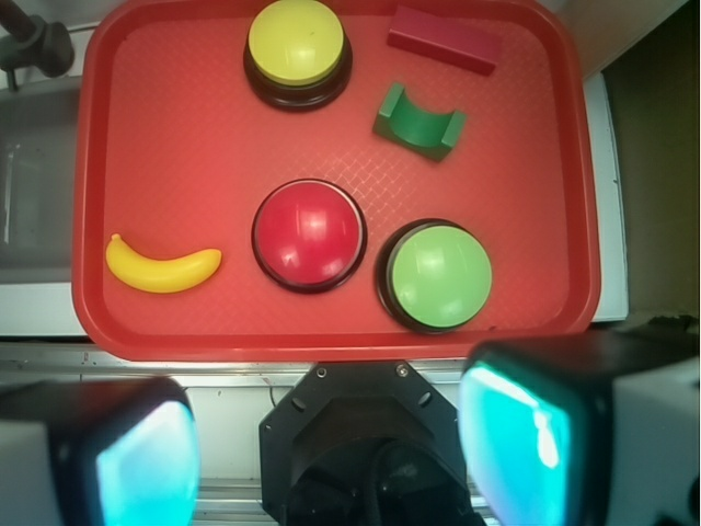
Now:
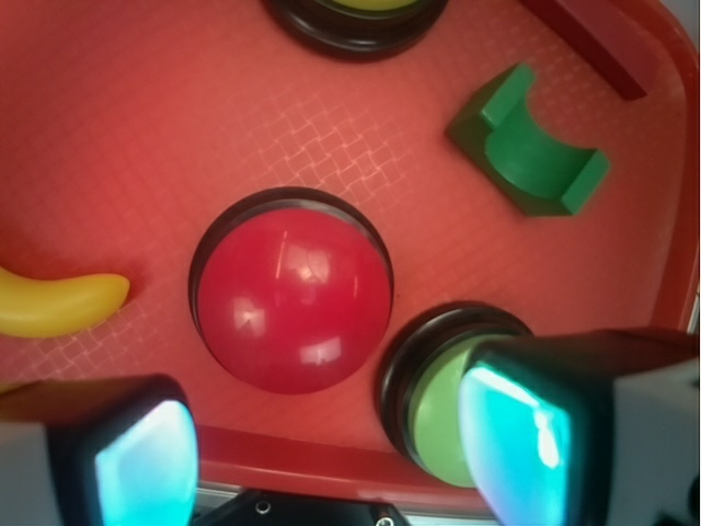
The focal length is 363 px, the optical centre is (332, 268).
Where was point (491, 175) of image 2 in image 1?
[406, 145]
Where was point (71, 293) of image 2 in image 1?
[193, 258]
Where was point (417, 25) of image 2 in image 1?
[338, 82]
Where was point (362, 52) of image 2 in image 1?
[313, 104]
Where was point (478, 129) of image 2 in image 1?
[383, 122]
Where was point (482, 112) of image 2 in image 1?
[379, 112]
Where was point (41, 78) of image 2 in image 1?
[156, 161]
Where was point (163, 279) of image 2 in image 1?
[238, 248]
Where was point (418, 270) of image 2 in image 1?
[380, 210]
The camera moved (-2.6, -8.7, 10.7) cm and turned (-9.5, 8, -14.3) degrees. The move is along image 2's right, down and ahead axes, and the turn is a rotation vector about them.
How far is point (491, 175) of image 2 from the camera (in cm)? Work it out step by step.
Match in image 1: (406, 145)
Lens distortion: small
With the camera's turn undone = (406, 145) rotated by (9.5, -8, 14.3) degrees = (395, 95)
Parallax in x = 395 − 491 = -96 px
Pixels from centre = 395 − 332 = 63 px
Depth = (focal length × move right − pixels from centre × move ahead) ÷ parallax = (363 × (-2.6) − 63 × 10.7) ÷ (-96) = (-943.8 − 674.1) ÷ (-96) = -1617.9 ÷ (-96) = 16.9 cm
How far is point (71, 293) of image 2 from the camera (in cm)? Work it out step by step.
Match in image 1: (193, 258)
Lens distortion: too large to triangulate
Depth ≈ 13.2 cm
